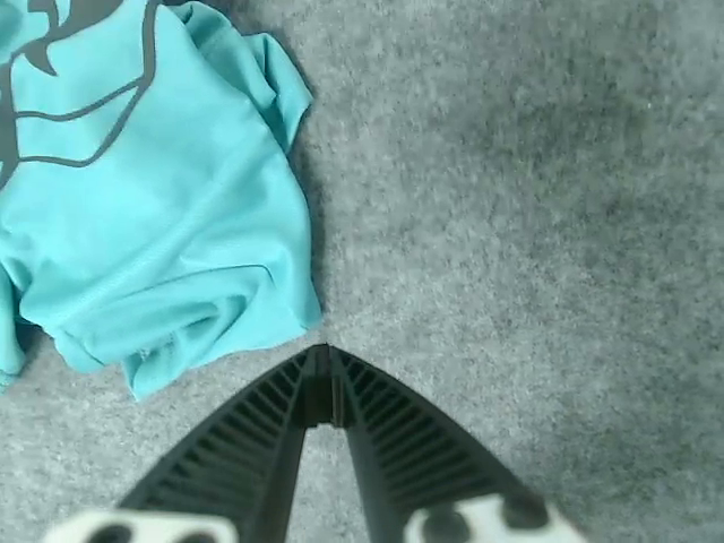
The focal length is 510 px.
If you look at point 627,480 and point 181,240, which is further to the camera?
point 627,480

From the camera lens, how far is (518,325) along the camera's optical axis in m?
0.240

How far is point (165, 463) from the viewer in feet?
0.293

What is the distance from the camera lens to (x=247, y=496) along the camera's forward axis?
0.269 feet

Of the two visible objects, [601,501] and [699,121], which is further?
[601,501]

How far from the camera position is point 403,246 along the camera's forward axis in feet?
0.785

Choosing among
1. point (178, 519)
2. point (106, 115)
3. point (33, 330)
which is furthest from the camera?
point (33, 330)

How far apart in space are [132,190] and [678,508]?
289 millimetres

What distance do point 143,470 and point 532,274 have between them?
22.4 centimetres

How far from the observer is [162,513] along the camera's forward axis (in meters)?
0.077

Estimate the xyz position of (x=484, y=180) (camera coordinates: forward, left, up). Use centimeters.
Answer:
(23.1, -5.7, 4.2)

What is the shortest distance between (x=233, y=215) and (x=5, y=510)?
226 mm

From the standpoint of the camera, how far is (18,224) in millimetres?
226

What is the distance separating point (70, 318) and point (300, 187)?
0.114 metres

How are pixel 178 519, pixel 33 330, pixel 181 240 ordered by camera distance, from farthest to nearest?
1. pixel 33 330
2. pixel 181 240
3. pixel 178 519

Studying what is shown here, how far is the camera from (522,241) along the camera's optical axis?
23.4 cm

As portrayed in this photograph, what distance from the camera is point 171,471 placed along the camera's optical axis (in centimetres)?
8.7

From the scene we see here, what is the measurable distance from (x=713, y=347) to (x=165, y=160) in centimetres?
25.4

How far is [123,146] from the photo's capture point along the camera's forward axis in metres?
0.202

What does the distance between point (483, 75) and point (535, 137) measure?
1.40 inches

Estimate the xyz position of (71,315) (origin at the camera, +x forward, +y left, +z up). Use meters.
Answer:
(0.221, 0.124, -0.018)

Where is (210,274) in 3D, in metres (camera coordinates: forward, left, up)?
(0.229, 0.067, -0.001)

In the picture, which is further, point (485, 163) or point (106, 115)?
point (485, 163)
